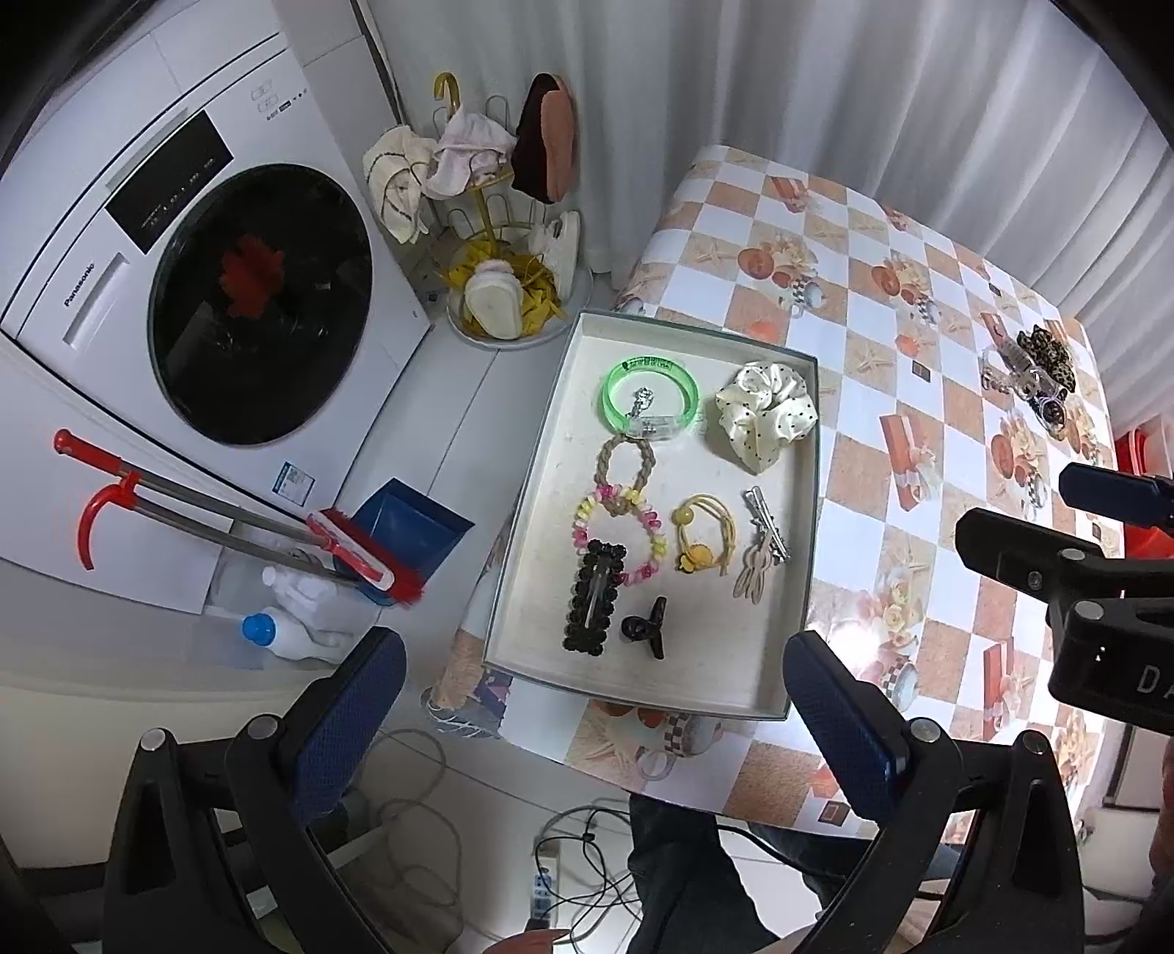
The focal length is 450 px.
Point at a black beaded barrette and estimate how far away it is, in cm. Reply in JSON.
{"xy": [596, 584], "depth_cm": 31.5}
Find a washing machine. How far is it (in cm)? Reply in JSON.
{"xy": [271, 332], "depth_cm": 59.1}
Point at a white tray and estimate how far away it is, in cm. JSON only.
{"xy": [723, 643], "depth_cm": 31.0}
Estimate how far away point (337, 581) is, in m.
0.752
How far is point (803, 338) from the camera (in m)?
0.392
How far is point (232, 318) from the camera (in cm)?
49.9
